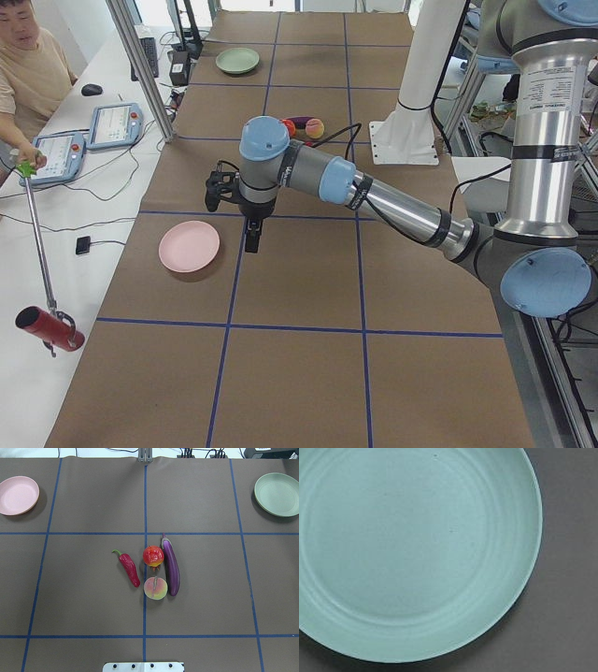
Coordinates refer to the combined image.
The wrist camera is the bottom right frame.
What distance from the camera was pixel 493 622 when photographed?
410mm

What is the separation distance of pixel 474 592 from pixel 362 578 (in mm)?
94

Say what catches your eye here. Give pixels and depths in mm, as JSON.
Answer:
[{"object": "green plate", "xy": [397, 520], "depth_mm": 441}]

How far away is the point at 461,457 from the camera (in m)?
0.444

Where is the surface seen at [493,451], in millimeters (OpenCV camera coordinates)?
(36, -88, 441)

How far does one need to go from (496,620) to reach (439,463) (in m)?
0.142

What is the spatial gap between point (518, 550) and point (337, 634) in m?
0.161

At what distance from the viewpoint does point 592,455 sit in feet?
1.517

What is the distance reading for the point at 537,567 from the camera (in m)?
0.441

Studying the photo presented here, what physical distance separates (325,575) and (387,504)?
0.080 m

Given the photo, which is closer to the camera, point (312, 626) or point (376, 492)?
point (312, 626)

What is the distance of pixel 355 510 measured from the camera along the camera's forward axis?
44.1 cm

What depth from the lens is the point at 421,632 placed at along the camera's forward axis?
41.0cm

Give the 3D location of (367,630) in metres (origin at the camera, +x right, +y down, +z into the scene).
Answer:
(-0.065, 0.056, 0.411)

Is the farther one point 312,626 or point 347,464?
point 347,464

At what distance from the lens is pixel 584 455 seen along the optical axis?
462 mm

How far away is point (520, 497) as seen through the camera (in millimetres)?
434
